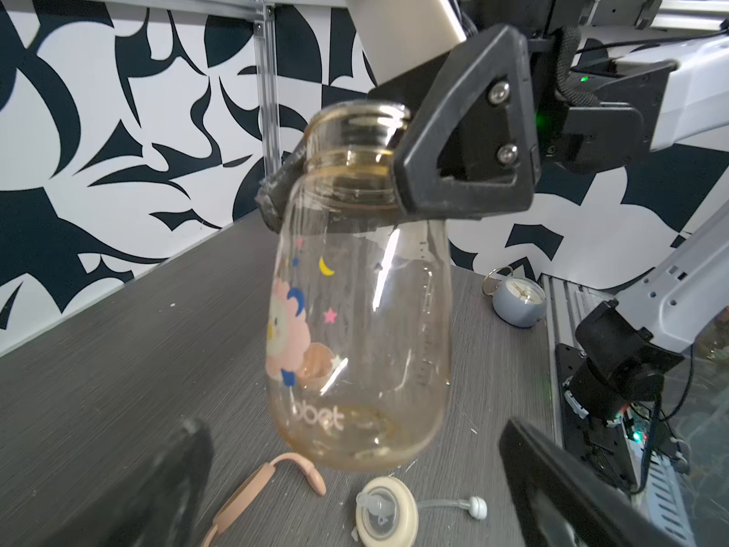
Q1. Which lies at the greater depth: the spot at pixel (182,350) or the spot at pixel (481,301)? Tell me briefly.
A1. The farther one is the spot at pixel (481,301).

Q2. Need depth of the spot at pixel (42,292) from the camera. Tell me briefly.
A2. I'd estimate 0.450 m.

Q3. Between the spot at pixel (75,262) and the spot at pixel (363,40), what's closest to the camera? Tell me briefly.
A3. The spot at pixel (363,40), I think.

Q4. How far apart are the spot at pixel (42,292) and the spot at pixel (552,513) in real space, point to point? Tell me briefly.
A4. I'd say 0.660 m.

